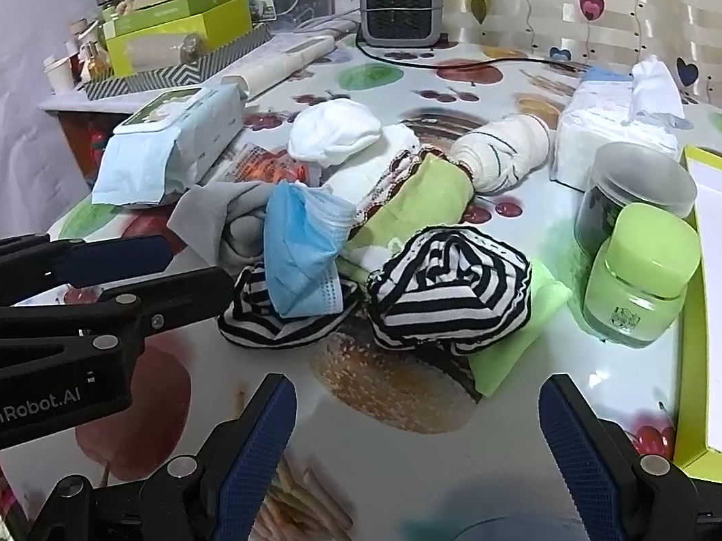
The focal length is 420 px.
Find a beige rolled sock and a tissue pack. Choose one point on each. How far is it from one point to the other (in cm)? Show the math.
Beige rolled sock: pixel (509, 144), depth: about 27.0 cm
Tissue pack: pixel (614, 124), depth: about 25.1 cm
Difference across the image: about 7.5 cm
Depth difference = 27.0 - 25.1 = 1.9 cm
Total distance = sqrt(difference across the image^2 + depth difference^2) = sqrt(7.5^2 + 1.9^2) = 7.7 cm
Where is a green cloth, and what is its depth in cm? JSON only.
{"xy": [417, 198], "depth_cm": 24.2}
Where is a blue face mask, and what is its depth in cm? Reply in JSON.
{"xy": [303, 253], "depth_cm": 17.3}
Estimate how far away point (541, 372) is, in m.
0.199
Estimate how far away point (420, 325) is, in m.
0.190
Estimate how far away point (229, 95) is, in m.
0.346
